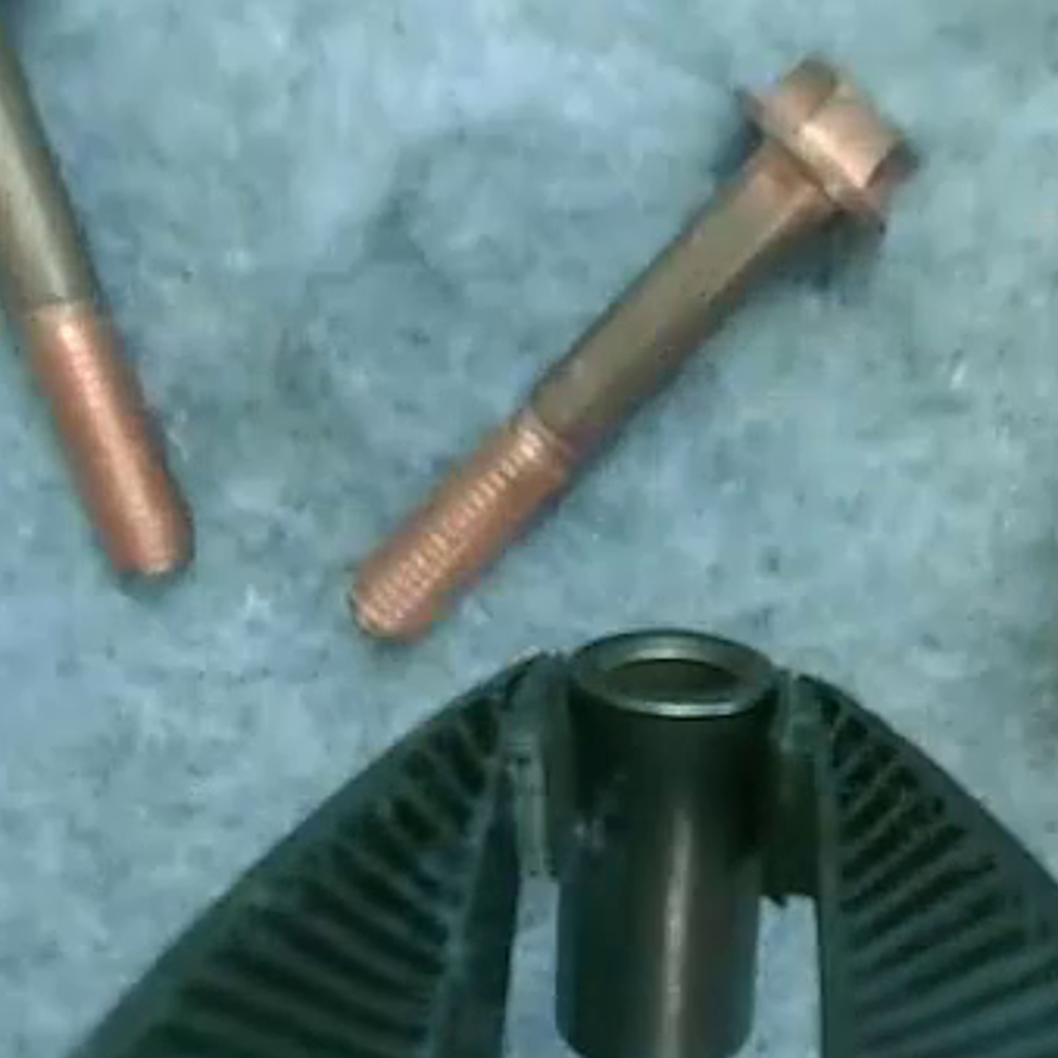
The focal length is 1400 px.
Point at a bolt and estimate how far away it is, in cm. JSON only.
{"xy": [825, 163], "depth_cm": 13.3}
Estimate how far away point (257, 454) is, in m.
0.148
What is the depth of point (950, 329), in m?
0.148
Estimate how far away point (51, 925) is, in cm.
15.6
